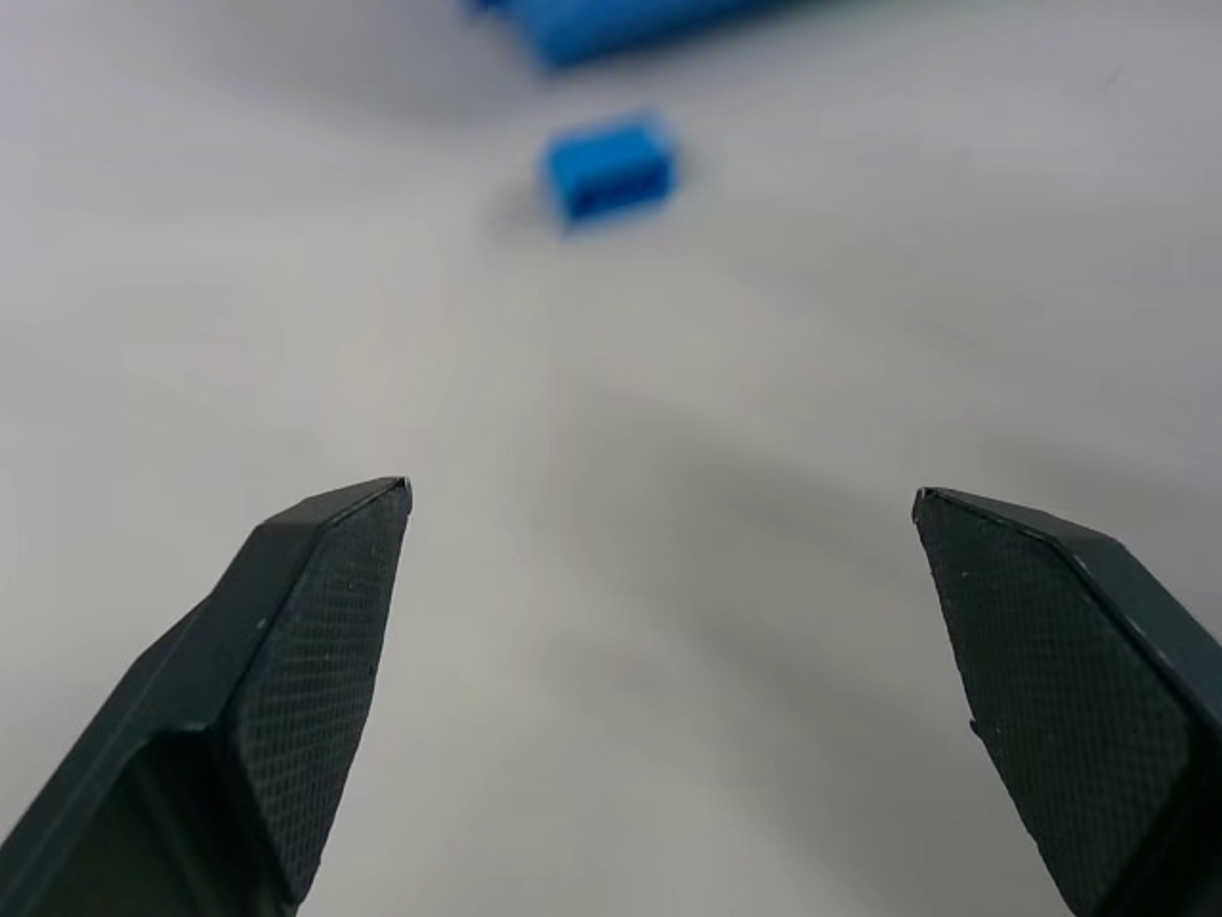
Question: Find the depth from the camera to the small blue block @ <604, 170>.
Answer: roughly 205 mm

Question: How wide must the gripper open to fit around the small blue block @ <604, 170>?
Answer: roughly 35 mm

